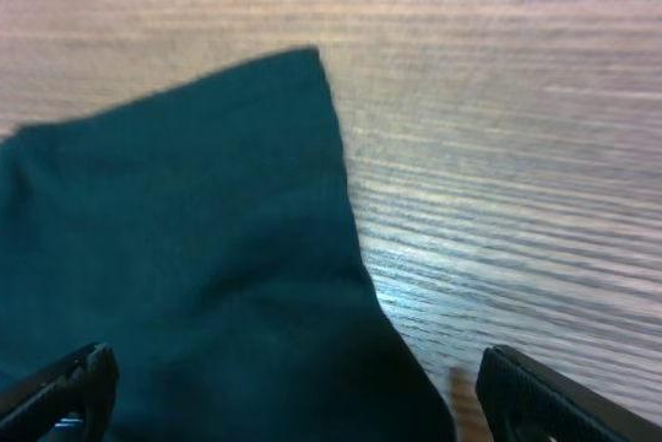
1. is the gripper right of the cloth seen at column 155, row 238
Answer yes or no.
yes
2. How far must you still advance to be level with the cloth seen at column 155, row 238, in inches?
2.5 in
